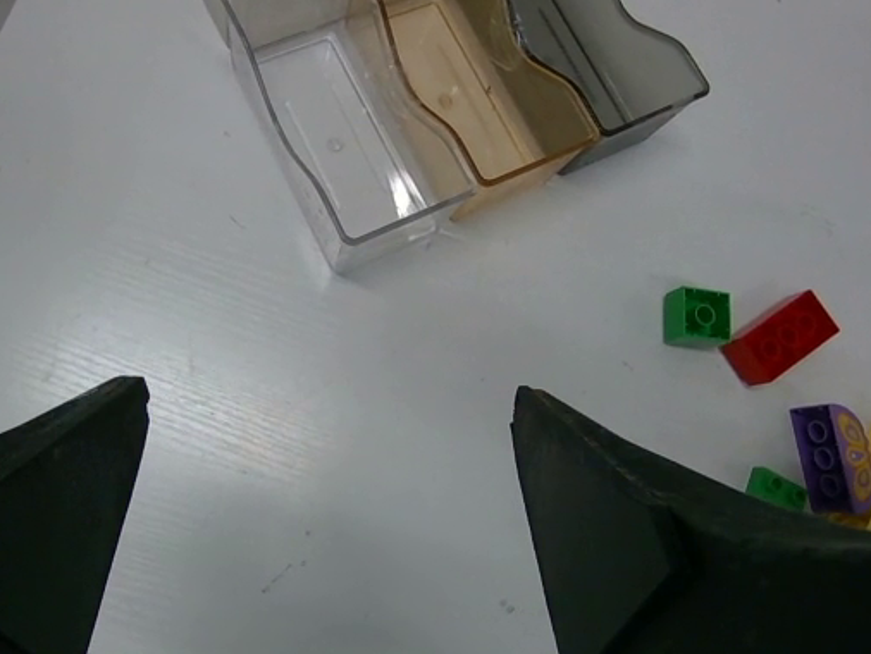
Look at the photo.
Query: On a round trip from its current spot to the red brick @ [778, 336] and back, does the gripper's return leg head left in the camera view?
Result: yes
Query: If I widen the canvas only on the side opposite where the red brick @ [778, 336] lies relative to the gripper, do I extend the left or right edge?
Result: left
